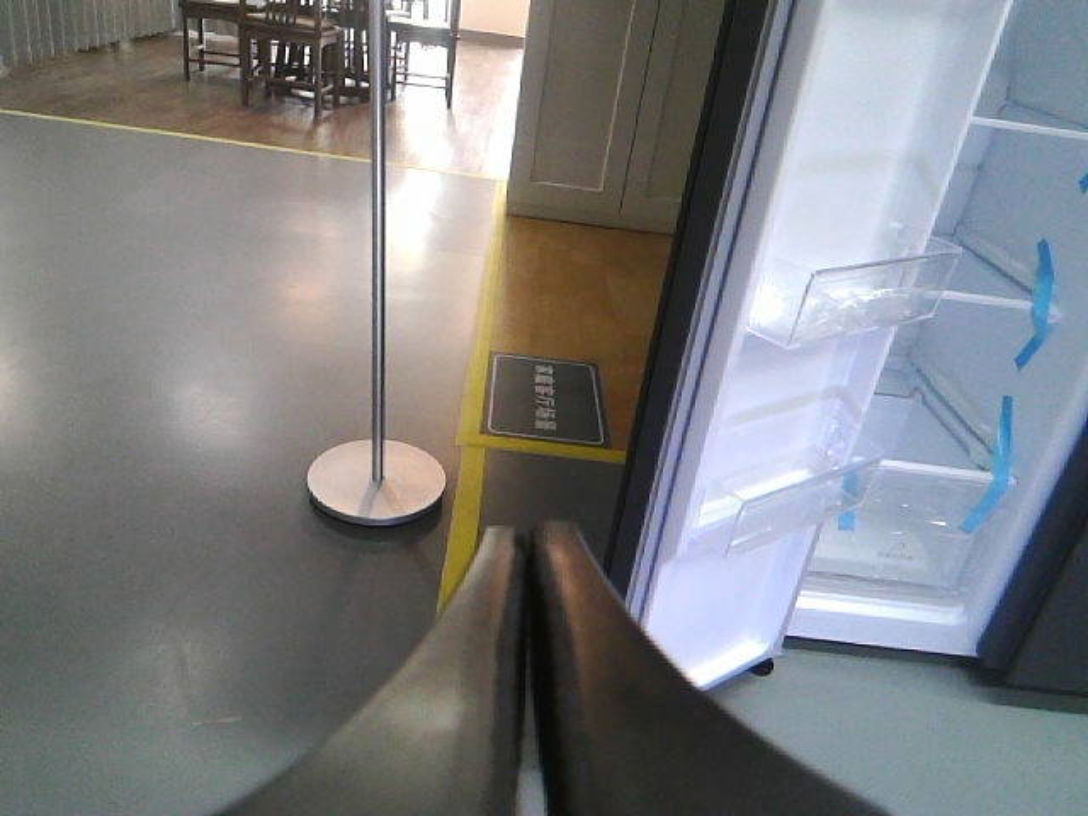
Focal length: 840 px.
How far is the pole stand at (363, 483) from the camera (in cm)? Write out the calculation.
Actual size ≈ 26.5 cm
Opposite edges: (308, 483), (444, 483)
Size in pixels = 444 - 308 = 136 px
Depth = focal length * actual size / size in pixels = 840 * 26.5 / 136 = 163.7 cm
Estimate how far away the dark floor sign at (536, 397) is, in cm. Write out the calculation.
Actual size ≈ 29.7 cm
Opposite edges: (488, 392), (603, 405)
Size in pixels = sqrt((603 - 488)^2 + (405 - 392)^2) = 116 px
Depth = focal length * actual size / size in pixels = 840 * 29.7 / 116 = 215.1 cm
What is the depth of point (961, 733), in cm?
131.6
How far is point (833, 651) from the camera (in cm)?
144.3
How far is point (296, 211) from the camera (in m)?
3.267
